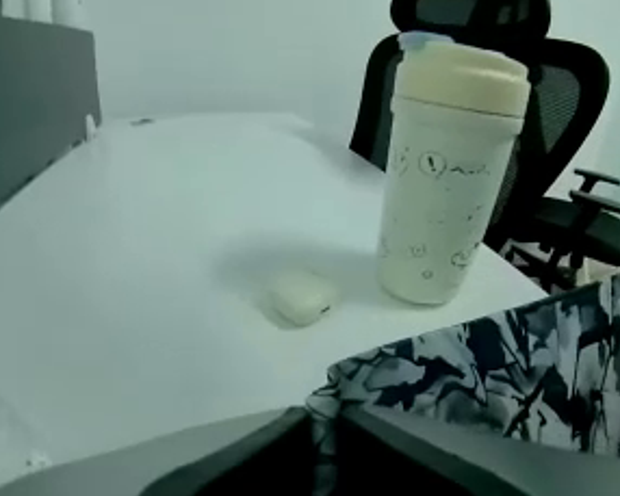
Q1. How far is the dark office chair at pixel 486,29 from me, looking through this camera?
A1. Depth: 16.6 inches.

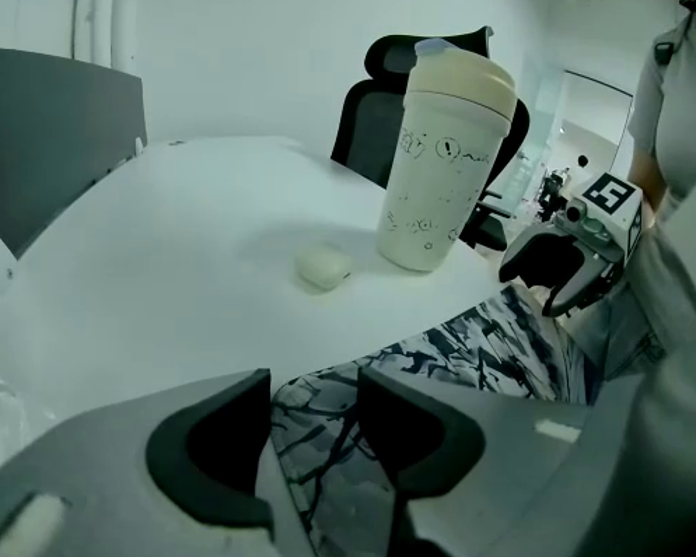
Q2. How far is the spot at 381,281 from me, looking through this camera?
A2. Depth: 7.5 inches.

